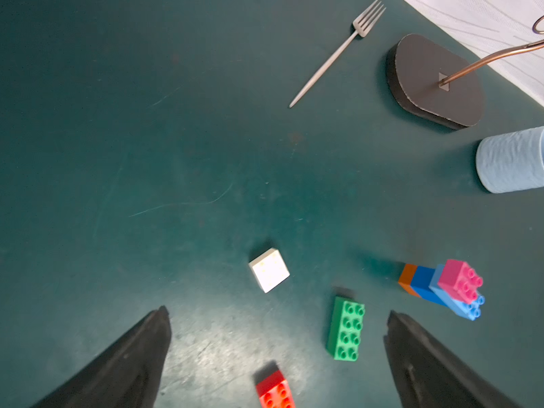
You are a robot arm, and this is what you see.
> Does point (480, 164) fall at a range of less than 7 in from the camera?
no
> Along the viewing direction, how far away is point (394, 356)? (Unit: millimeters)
approx. 89 mm
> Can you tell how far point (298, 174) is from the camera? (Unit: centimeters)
approx. 28.9 cm
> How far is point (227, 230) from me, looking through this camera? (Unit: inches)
approx. 10.1 in
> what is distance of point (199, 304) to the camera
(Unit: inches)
approx. 9.6 in
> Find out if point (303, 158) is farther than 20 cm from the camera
yes
